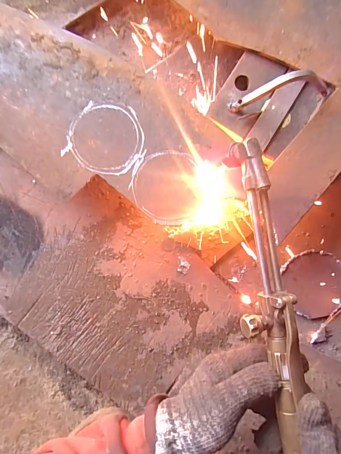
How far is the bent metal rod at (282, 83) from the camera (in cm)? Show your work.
Edge pixels: (228, 105), (328, 87)
Real size ≈ 12.5 cm
Apparent size = √((328 − 228)² + (105 − 87)²) = 102 px
Focal length ≈ 310 px
Depth = focal length × real size / apparent size = 310 × 12.5 / 102 = 38.0 cm
